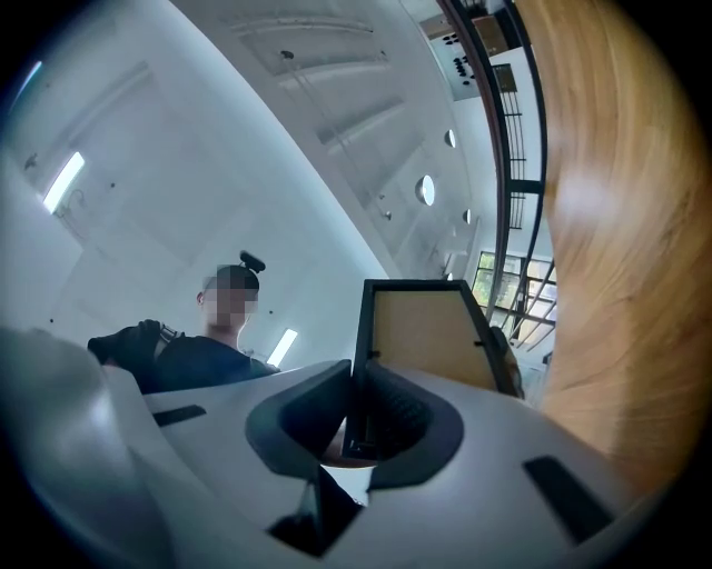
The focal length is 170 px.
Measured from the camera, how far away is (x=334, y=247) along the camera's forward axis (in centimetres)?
242.6

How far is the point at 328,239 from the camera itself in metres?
2.301

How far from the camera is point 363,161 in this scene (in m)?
3.124

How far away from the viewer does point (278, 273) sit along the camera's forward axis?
2461 mm

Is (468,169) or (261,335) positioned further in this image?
(468,169)

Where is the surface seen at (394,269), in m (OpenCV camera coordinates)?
(0.465, -0.116, 2.136)

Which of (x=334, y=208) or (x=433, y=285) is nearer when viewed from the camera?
(x=433, y=285)

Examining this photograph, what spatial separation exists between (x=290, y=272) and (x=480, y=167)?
5.896 meters

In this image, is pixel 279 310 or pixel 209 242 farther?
pixel 279 310

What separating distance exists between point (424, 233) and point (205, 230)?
4.919m

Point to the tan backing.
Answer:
(428, 335)

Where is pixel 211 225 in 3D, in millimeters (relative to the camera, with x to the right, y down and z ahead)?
(-1965, -718, 1781)

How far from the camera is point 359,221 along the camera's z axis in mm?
1595

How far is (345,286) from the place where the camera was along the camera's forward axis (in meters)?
3.119

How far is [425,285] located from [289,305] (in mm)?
2814

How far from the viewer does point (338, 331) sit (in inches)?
123.59

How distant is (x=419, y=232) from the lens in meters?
4.533

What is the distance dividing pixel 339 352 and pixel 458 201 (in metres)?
5.723
